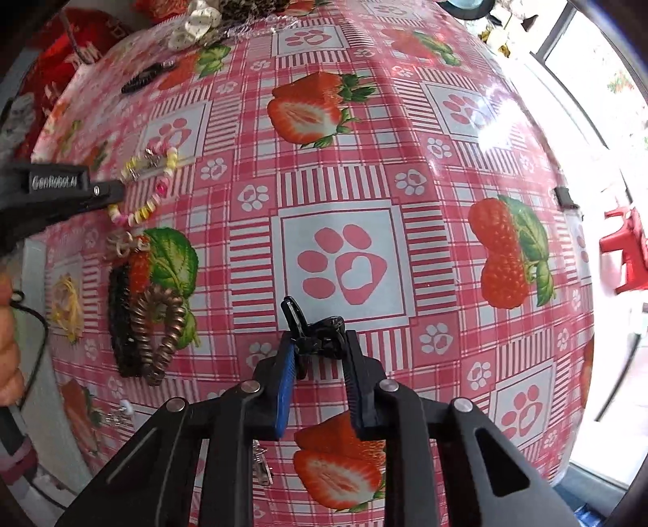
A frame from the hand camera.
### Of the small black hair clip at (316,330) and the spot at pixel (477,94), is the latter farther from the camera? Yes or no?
yes

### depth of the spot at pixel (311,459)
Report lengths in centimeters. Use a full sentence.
From where the picture was taken, the spot at pixel (311,459) is about 12.0 centimeters away.

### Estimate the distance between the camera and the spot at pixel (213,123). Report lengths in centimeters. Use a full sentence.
The distance between the lens and the spot at pixel (213,123) is 15.5 centimeters.

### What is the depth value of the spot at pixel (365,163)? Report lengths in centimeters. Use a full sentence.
Along the camera's viewing axis, the spot at pixel (365,163) is 14.3 centimeters out.

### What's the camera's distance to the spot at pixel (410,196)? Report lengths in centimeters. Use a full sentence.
The distance from the camera to the spot at pixel (410,196) is 13.8 centimeters.

